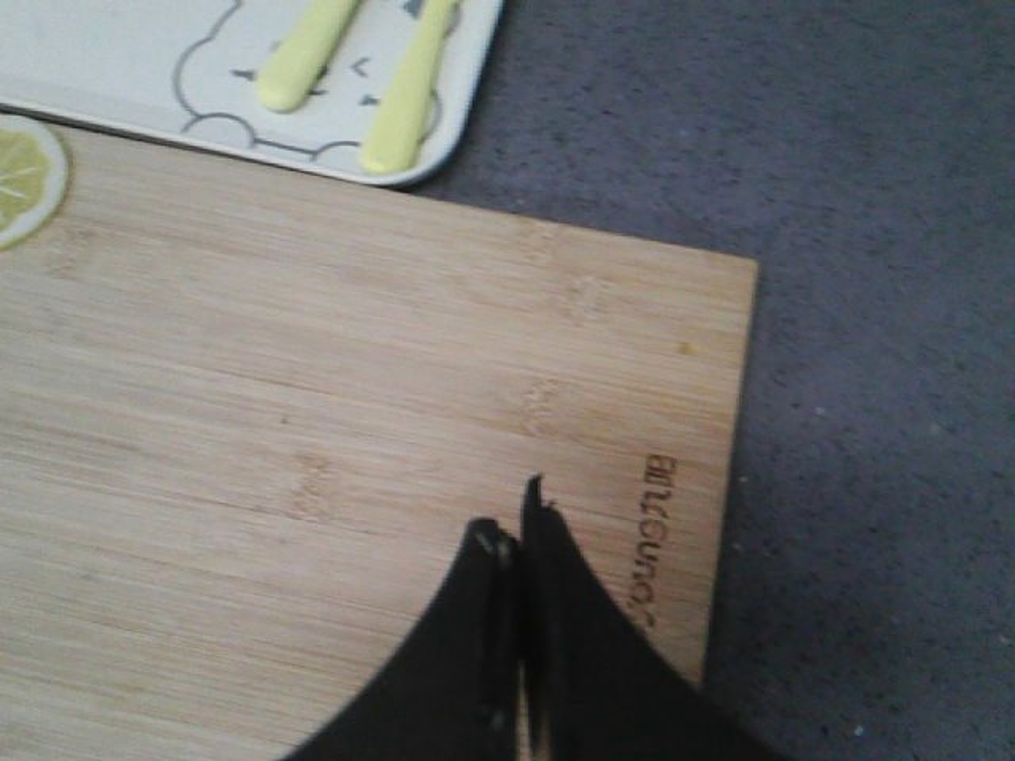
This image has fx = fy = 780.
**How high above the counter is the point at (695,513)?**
Its height is 1.7 centimetres.

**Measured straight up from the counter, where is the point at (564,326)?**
Its height is 1.7 centimetres.

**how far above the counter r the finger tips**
I'd estimate 16.6 centimetres.

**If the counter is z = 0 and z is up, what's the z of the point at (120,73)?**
Its height is 0.0 centimetres.

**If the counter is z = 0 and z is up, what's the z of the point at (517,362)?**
Its height is 1.6 centimetres.

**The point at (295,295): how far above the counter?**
Its height is 1.5 centimetres.

